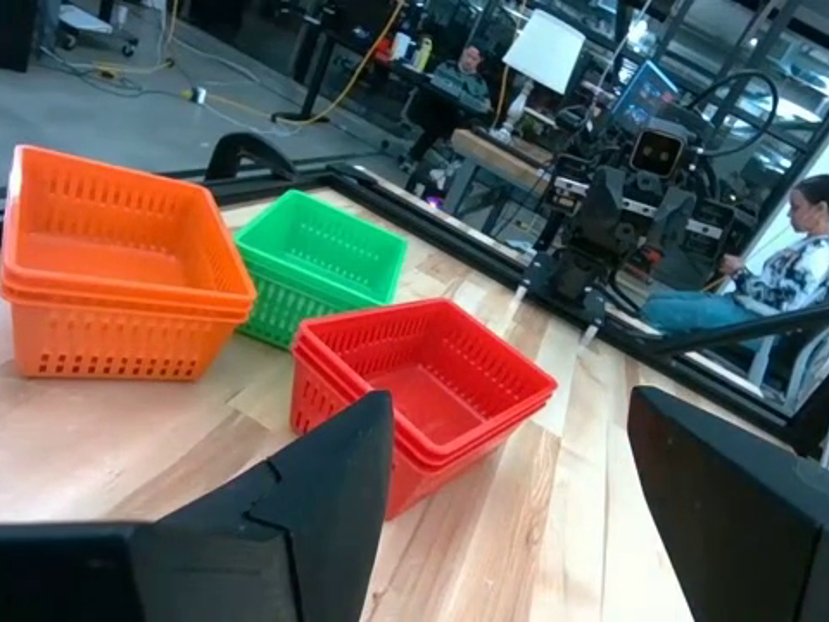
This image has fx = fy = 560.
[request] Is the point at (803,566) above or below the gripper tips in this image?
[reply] below
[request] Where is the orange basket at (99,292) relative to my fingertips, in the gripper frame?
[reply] left 183 mm, then down 24 mm, then forward 156 mm
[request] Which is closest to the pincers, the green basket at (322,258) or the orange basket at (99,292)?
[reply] the orange basket
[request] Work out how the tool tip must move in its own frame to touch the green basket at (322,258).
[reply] left 139 mm, then down 70 mm, then forward 407 mm
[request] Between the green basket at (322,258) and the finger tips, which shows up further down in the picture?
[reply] the finger tips
